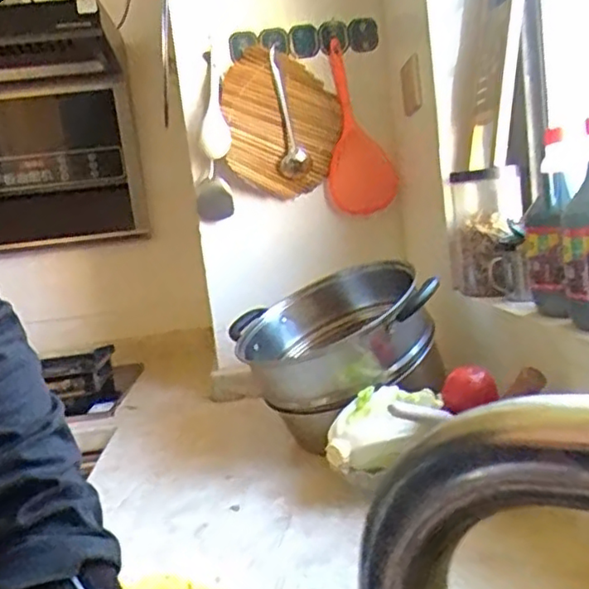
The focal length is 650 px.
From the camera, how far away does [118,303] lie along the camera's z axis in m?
1.988

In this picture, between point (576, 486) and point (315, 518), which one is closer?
point (576, 486)

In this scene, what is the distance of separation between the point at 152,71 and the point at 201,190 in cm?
56.2

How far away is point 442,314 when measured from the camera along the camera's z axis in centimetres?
113.1

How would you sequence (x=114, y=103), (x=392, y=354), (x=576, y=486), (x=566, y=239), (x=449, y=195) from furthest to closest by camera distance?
(x=114, y=103) > (x=449, y=195) > (x=392, y=354) > (x=566, y=239) > (x=576, y=486)

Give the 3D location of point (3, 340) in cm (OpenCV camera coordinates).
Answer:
(-16.7, 2.7, 37.5)

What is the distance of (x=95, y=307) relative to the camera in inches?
78.53

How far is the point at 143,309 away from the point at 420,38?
1207 mm

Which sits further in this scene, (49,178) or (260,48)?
(49,178)

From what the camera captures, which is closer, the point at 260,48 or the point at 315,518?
the point at 315,518

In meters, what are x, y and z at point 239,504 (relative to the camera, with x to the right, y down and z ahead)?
(-0.071, 0.272, 0.847)

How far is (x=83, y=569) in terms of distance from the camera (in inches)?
12.77

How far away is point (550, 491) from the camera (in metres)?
0.139

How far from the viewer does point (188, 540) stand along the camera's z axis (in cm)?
77.5

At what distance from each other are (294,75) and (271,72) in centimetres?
4.7

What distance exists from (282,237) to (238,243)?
0.090 metres

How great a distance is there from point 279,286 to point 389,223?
11.33 inches

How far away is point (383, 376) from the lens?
92.0 cm

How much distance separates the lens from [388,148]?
4.283 feet

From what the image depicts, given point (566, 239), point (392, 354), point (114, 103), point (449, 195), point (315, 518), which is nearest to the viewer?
point (566, 239)

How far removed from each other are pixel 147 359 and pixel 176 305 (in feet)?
0.618

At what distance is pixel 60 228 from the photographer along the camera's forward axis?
69.23 inches

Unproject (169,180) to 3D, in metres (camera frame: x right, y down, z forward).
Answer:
(-0.344, -0.314, 1.793)
